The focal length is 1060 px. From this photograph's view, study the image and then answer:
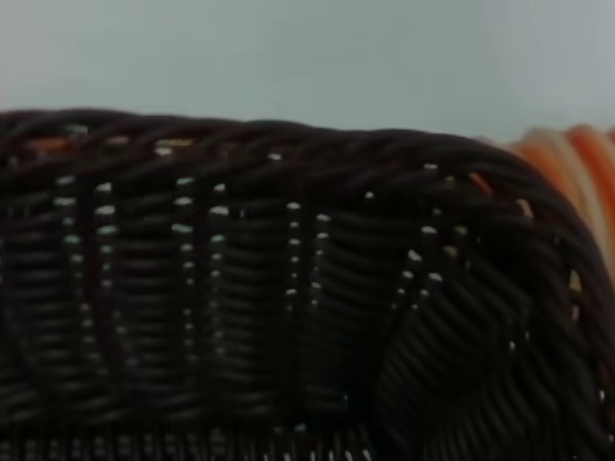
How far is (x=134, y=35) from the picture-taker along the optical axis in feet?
1.150

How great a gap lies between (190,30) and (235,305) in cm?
12.5

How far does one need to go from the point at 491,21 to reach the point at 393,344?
0.158m

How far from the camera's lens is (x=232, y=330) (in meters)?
0.276

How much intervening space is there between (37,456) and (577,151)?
7.01 inches

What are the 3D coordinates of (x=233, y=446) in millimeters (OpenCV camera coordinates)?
(-20, 60, 301)

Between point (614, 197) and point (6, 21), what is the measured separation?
7.74 inches

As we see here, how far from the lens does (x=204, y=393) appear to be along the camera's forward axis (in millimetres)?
295

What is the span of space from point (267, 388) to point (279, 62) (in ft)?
0.385

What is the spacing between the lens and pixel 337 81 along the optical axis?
14.16 inches

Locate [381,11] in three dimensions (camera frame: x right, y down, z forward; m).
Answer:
(0.027, -0.079, 0.381)

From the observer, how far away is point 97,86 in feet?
1.108

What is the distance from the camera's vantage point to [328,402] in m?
0.307

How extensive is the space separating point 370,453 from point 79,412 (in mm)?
82

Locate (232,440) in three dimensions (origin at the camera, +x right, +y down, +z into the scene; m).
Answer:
(-0.021, 0.059, 0.301)

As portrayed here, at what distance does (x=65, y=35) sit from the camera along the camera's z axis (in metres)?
0.345

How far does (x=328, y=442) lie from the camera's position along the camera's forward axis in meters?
0.306

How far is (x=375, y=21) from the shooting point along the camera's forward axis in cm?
37.8
